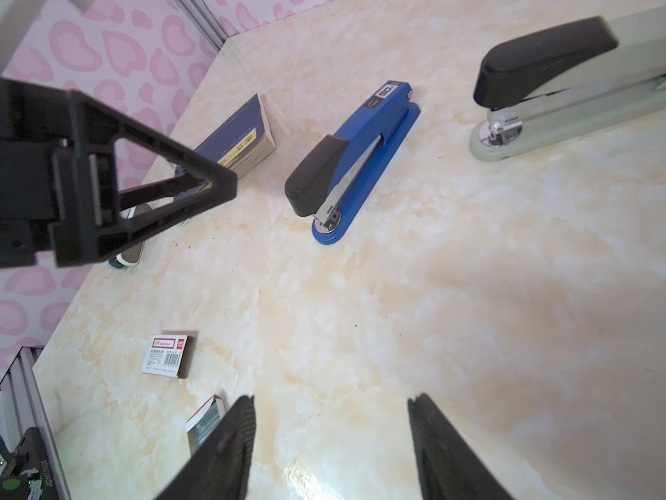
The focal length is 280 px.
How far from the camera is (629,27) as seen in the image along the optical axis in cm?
15.5

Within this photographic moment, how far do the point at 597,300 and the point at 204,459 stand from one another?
20.2 cm

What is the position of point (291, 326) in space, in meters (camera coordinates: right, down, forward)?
(-0.037, 0.064, 0.251)

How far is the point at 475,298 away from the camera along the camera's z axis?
0.189m

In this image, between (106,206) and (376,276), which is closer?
(106,206)

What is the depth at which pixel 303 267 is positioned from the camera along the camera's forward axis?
0.885ft

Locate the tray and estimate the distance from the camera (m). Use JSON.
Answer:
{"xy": [206, 418], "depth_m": 0.249}

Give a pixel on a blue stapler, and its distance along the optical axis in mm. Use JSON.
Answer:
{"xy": [361, 159], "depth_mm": 257}

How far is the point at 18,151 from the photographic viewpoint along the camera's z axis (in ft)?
0.321

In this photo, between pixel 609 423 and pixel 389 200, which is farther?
pixel 389 200

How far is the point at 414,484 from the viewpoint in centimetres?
16.7

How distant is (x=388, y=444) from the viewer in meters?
0.181

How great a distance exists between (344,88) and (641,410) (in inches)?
13.99

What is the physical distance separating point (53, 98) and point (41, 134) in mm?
15

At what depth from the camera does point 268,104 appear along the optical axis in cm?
41.8

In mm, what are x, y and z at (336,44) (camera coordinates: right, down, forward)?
(5, -267, 388)

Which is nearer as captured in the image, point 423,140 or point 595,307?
point 595,307

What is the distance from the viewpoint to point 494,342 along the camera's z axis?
17.4cm

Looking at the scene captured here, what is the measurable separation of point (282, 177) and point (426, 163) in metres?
0.170
